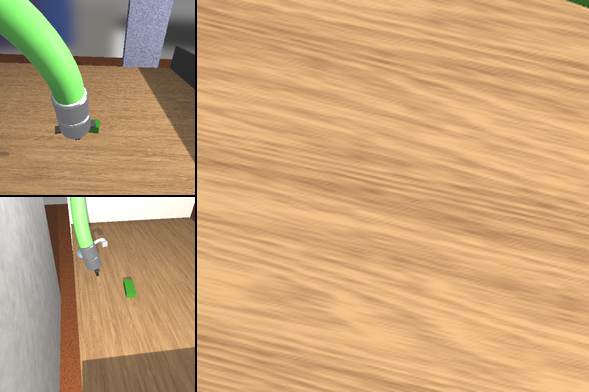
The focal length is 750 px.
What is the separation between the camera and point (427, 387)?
0.854ft

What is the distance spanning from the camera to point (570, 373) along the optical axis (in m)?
0.261

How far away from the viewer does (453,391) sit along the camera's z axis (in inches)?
10.24

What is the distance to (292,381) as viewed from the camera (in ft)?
0.855

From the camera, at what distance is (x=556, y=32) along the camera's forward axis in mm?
276

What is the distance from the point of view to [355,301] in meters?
0.264

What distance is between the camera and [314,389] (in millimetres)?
260

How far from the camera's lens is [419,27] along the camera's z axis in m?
0.276

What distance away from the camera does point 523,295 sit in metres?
0.264

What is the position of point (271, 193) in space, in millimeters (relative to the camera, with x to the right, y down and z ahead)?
(-43, -1, 269)
